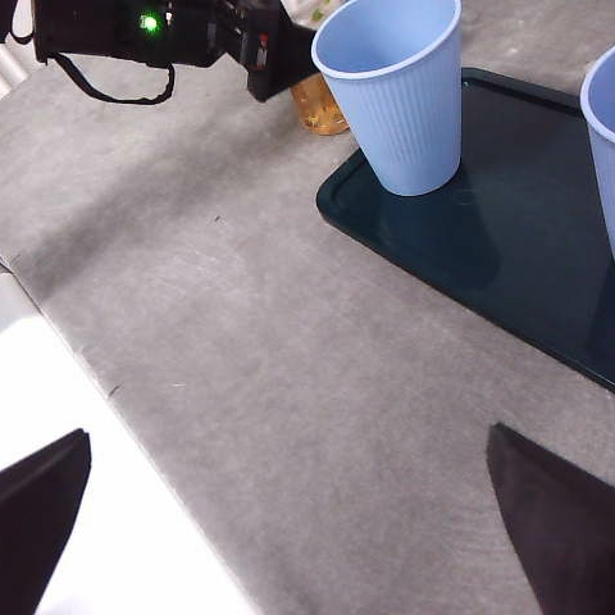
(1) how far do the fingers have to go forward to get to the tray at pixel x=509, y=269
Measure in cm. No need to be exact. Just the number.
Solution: 21
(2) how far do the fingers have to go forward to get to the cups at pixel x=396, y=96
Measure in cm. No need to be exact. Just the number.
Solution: 23
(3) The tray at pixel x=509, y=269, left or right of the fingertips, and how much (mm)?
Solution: right 125
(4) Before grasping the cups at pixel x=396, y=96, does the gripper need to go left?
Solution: no
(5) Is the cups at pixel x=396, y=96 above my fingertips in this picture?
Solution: yes
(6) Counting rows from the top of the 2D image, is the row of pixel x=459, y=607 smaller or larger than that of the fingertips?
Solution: larger
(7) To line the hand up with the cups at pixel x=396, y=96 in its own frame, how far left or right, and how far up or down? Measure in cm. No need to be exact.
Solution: right 6, up 6
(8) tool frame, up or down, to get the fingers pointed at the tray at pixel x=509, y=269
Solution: down
